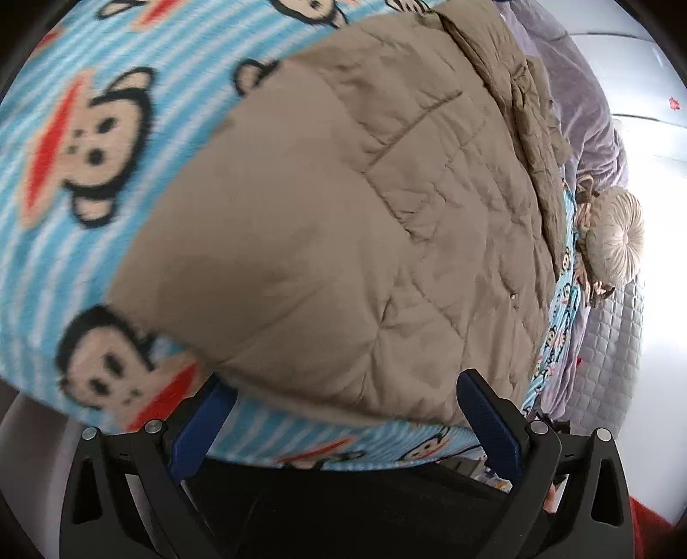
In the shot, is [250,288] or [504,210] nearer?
[250,288]

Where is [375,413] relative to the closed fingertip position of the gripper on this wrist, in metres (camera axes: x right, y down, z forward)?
(0.016, 0.030, 0.002)

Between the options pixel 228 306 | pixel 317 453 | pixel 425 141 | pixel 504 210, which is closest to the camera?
pixel 228 306

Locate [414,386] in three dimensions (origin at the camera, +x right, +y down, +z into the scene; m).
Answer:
(0.041, 0.055, 0.145)

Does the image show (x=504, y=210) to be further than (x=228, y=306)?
Yes

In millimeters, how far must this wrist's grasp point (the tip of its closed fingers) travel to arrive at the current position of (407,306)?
44

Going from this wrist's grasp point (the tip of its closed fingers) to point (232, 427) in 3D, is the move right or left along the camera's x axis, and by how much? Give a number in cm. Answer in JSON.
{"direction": "left", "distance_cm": 5.9}

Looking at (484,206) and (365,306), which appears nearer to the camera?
(365,306)

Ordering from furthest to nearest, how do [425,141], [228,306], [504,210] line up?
1. [504,210]
2. [425,141]
3. [228,306]

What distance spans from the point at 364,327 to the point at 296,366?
0.117 feet

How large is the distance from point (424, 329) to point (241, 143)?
13.3 cm

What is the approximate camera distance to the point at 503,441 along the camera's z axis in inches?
2.47

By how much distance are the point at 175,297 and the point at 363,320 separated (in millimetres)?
79

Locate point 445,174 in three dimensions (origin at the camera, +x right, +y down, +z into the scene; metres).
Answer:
(0.061, -0.072, 0.143)

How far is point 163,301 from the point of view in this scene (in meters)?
0.08

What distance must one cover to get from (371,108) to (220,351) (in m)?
0.13

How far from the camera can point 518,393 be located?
1.169ft

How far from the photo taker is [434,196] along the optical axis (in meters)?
0.14

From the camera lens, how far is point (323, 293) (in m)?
0.10

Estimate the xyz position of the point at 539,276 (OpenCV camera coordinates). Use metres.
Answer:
(0.261, -0.022, 0.287)

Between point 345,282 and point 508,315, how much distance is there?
19.4 cm

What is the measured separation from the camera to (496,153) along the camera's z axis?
0.18 metres

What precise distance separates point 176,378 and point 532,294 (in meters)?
0.37

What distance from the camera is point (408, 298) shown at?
0.456ft

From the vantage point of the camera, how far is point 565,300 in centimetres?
62.5

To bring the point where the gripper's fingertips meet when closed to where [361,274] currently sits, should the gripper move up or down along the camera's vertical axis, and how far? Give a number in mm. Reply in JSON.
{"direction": "up", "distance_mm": 42}

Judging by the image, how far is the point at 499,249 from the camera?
196 mm
